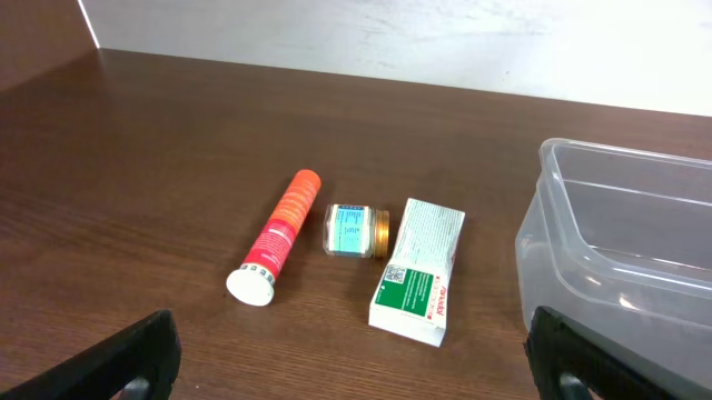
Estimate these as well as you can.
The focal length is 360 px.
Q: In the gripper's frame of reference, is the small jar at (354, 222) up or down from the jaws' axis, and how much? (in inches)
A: down by 2.7 inches
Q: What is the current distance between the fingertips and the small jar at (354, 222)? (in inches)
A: 7.4 inches
